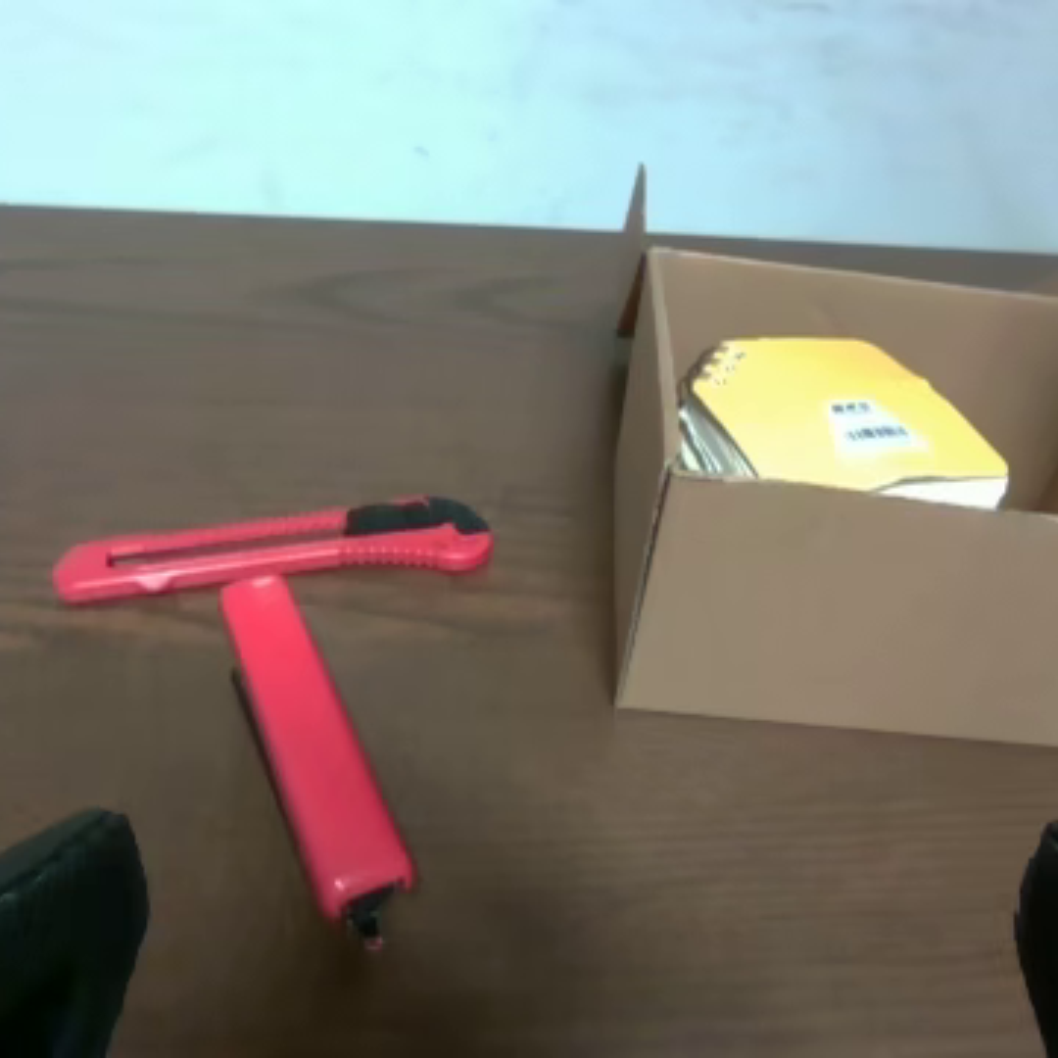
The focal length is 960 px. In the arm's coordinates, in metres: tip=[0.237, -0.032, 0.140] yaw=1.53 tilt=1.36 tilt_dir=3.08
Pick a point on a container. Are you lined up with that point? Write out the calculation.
Container: pixel (924, 621)
Where the gripper would land if it went straight down: below the image
Offset right in the image ≈ 0.114 m
Offset up in the image ≈ 0.151 m
Image right, in the arm's axes = (cos(yaw), sin(yaw)) = (cos(1.53), sin(1.53)) = (0.041, 0.999)
Image up, in the arm's axes = (-sin(yaw), cos(yaw)) = (-0.999, 0.041)
Move = offset right * image right + offset up * image up = 0.114 * (0.041, 0.999) + 0.151 * (-0.999, 0.041) = (-0.146, 0.120) m
New position = tip + move = (0.237, -0.032) + (-0.146, 0.120) = (0.091, 0.088) m
Length of the move = sqrt((-0.146)^2 + 0.120^2) = 0.189 m
Lined up (within 0.02 m)? 0.189 >= 0.02, so no
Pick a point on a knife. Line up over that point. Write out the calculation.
Knife: pixel (263, 551)
Where the gripper would land if it went straight down: below the image
Offset right in the image ≈ -0.096 m
Offset up in the image ≈ 0.205 m
Image right, in the arm's axes = (cos(yaw), sin(yaw)) = (cos(1.53), sin(1.53)) = (0.041, 0.999)
Image up, in the arm's axes = (-sin(yaw), cos(yaw)) = (-0.999, 0.041)
Move = offset right * image right + offset up * image up = -0.096 * (0.041, 0.999) + 0.205 * (-0.999, 0.041) = (-0.209, -0.087) m
New position = tip + move = (0.237, -0.032) + (-0.209, -0.087) = (0.028, -0.119) m
Length of the move = sqrt((-0.209)^2 + (-0.087)^2) = 0.226 m
Lined up already (within 0.02 m)? 0.226 >= 0.02, so no
